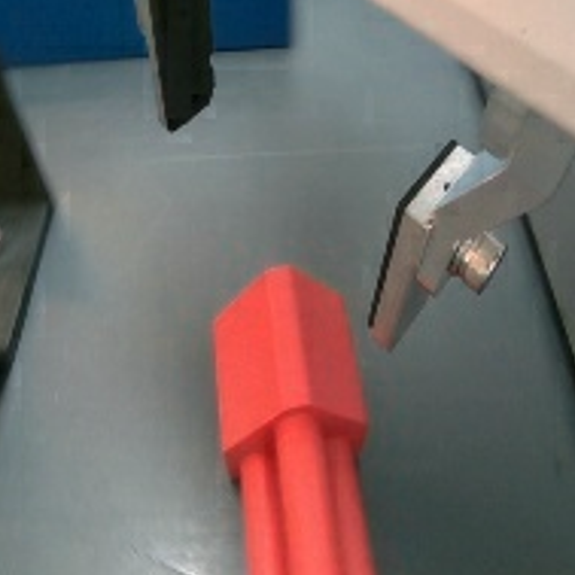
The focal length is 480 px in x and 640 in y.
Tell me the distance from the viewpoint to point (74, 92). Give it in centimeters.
30.6
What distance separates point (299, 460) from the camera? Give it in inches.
5.8
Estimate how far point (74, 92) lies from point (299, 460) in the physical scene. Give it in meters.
0.255
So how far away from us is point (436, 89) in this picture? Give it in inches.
11.9
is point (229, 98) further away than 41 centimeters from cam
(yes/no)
No
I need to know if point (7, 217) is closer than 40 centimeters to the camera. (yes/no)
Yes
